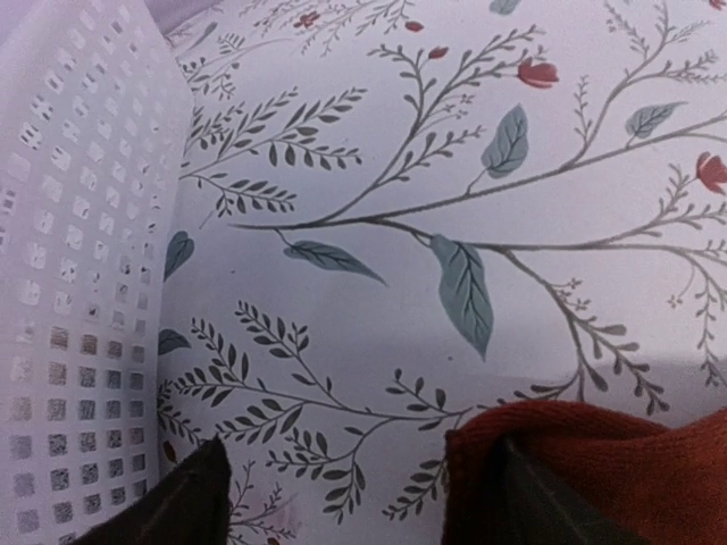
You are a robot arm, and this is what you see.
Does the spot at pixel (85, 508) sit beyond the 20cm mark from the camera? no
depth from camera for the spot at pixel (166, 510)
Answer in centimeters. about 6cm
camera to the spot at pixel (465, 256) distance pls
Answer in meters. about 0.12m
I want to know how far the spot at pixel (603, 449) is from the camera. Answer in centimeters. about 8cm
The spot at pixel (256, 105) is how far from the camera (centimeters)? about 17cm
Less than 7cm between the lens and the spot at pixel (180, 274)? no
